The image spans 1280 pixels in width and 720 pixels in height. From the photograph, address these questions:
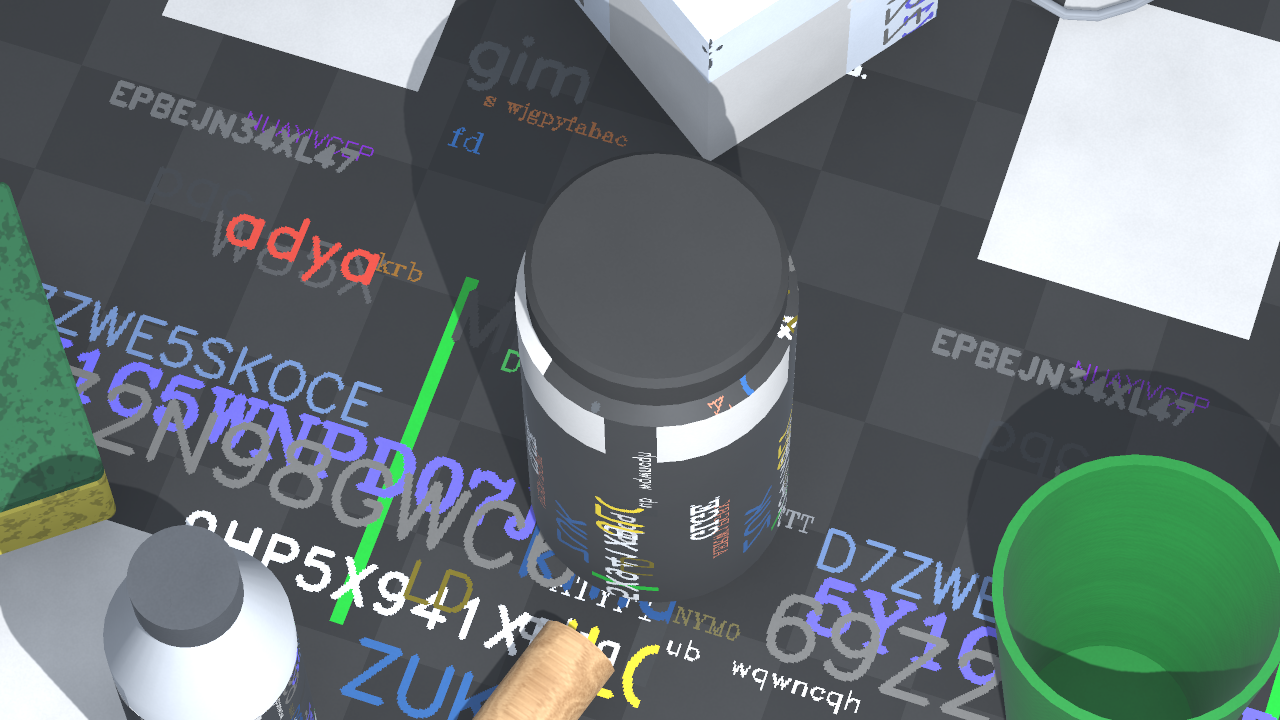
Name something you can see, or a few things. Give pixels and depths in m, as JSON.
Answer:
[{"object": "jar", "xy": [657, 374], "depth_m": 1.106}]

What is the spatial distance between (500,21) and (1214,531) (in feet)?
1.010

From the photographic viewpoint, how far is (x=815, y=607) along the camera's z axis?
1.243m

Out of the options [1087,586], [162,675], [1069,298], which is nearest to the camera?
[162,675]

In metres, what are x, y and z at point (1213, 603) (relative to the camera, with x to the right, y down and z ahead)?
(0.162, 0.069, 1.181)

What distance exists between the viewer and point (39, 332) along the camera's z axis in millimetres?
1243

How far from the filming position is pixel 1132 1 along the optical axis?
1.325 metres

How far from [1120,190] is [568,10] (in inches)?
7.24

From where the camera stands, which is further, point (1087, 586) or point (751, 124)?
point (751, 124)

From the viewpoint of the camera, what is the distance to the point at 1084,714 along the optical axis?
43.75 inches

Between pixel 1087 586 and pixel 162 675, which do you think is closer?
pixel 162 675

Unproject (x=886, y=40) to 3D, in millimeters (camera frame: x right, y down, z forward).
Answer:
(78, -101, 1316)

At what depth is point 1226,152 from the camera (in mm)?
1306

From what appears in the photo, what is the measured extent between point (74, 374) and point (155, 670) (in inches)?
6.90

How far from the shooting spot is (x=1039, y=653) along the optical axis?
3.996 feet

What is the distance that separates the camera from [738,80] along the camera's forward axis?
1.270 meters

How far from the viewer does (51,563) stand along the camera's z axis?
125.1cm

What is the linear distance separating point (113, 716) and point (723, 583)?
0.603 feet
